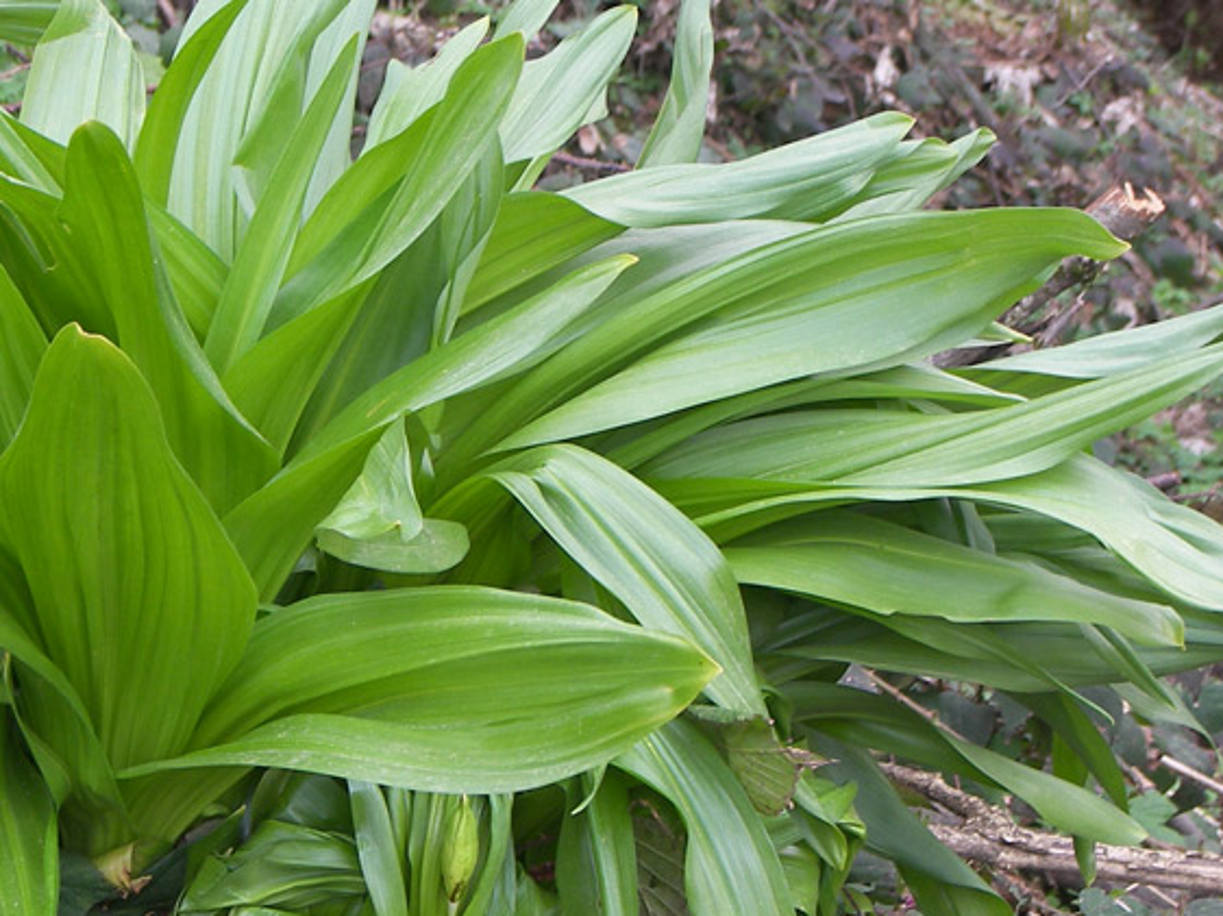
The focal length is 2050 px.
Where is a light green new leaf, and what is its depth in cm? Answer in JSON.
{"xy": [799, 316], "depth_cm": 76.4}
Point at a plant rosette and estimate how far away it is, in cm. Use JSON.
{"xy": [390, 525], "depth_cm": 67.1}
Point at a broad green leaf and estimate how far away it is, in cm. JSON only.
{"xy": [930, 438], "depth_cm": 74.2}
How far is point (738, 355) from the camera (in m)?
0.754
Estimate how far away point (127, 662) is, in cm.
68.6
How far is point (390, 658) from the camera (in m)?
0.667
